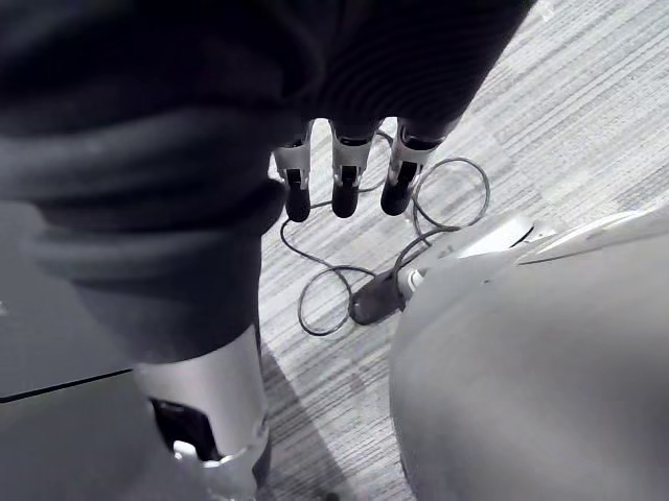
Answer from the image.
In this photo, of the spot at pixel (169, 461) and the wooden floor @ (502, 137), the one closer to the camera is the spot at pixel (169, 461).
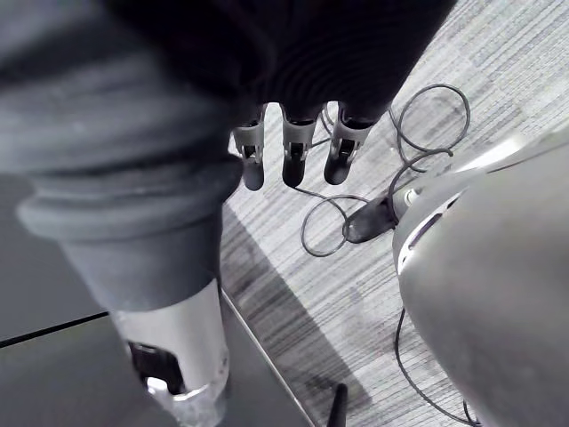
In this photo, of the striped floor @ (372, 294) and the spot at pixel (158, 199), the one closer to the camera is the spot at pixel (158, 199).
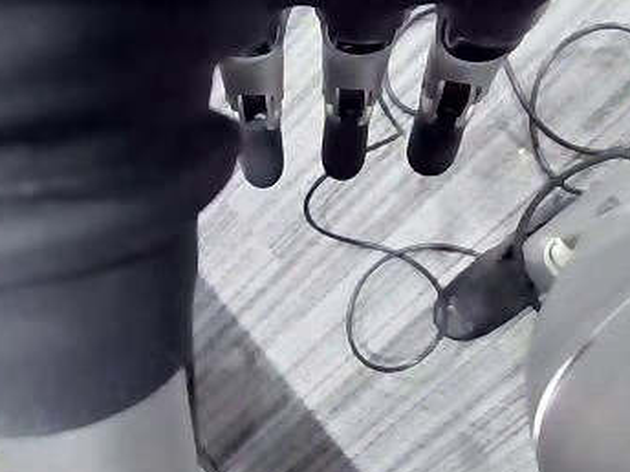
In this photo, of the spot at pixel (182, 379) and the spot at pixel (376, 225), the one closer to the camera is the spot at pixel (182, 379).
